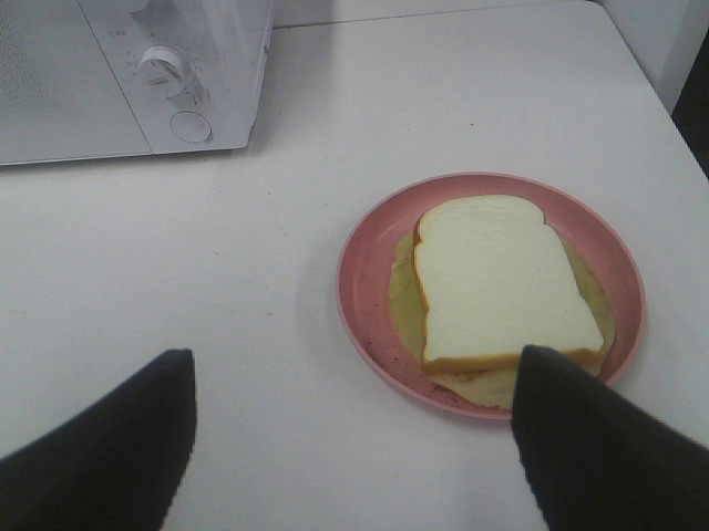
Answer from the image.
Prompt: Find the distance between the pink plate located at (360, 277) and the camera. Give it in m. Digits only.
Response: 0.428

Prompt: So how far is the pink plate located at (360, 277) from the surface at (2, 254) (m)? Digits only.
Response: 0.322

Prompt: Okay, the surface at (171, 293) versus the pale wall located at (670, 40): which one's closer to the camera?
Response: surface at (171, 293)

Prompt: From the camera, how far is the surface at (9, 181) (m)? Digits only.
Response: 0.553

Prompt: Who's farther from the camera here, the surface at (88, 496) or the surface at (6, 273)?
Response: surface at (6, 273)

